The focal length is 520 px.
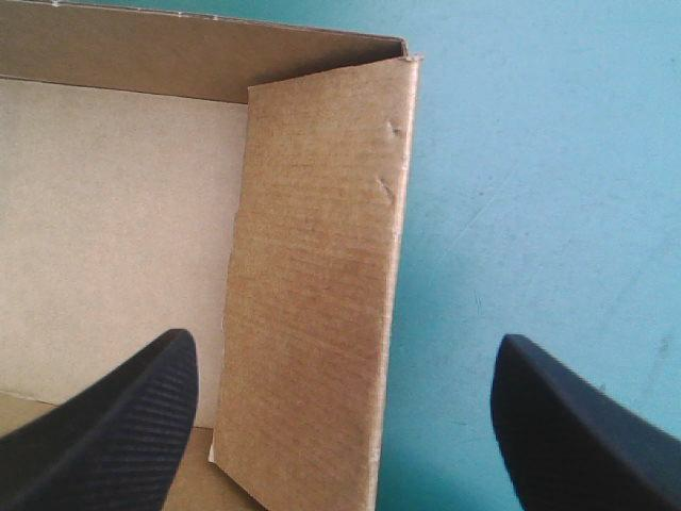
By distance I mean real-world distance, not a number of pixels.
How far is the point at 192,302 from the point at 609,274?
21.8 centimetres

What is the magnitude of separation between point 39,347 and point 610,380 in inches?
11.79

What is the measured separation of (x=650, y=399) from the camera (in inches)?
10.59

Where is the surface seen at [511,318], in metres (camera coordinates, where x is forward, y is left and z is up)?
(0.275, -0.089, -0.046)

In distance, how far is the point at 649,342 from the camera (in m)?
0.27

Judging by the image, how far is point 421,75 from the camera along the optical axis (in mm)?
276

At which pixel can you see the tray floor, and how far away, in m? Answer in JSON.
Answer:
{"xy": [106, 223], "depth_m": 0.283}

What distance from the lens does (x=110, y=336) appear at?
28.4 centimetres

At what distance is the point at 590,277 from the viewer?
0.27 metres

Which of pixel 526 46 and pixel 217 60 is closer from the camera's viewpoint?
pixel 217 60

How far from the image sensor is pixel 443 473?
277mm

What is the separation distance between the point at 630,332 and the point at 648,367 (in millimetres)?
20

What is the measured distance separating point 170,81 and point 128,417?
20.1 centimetres

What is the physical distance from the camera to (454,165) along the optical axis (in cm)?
27.5

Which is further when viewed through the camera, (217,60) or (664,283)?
(664,283)

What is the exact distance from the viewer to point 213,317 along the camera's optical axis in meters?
0.28

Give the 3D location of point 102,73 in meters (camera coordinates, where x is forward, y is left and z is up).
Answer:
(0.257, 0.115, 0.076)
